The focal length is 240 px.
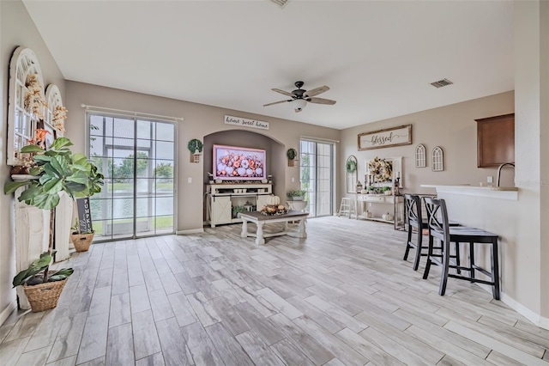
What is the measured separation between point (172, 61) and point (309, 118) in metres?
3.96

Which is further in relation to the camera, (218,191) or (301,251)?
(218,191)

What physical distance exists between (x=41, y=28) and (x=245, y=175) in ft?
14.8

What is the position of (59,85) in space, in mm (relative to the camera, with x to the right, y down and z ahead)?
(-3385, -1534, 3744)

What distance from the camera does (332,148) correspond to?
8047 millimetres

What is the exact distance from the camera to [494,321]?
194 cm

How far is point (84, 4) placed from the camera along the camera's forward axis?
237 cm

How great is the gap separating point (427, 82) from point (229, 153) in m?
4.54

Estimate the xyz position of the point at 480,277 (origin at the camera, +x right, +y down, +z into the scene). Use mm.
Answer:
(2278, 1037, 2625)

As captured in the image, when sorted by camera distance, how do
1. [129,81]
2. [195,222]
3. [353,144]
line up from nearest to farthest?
[129,81] < [195,222] < [353,144]

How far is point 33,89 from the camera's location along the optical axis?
247 centimetres

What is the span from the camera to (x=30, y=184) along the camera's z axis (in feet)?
7.41

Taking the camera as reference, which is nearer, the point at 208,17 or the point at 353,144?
the point at 208,17

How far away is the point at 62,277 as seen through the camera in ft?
7.31

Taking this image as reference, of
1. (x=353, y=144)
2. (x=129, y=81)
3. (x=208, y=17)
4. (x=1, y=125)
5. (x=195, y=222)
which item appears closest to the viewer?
(x=1, y=125)

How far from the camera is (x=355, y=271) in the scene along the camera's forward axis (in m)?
3.00

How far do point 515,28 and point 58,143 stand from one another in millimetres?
4420

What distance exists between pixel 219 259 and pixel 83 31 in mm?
3311

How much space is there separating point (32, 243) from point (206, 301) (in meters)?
1.75

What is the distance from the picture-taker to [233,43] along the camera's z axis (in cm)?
300

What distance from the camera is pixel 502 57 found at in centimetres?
328

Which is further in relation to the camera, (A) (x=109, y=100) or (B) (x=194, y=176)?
(B) (x=194, y=176)

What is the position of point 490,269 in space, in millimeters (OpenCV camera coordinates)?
(2225, 889, 2451)
